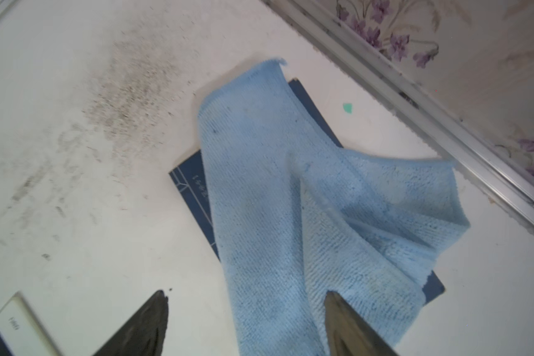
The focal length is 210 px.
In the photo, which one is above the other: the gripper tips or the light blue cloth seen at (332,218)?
The light blue cloth seen at (332,218).
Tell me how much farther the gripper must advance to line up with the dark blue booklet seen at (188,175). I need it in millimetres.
100 millimetres.
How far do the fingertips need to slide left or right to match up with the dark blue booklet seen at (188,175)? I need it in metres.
0.047 metres left.
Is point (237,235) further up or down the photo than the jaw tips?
Up.
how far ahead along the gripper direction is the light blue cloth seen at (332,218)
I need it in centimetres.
5.6 centimetres.
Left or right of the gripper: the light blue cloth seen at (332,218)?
Right.
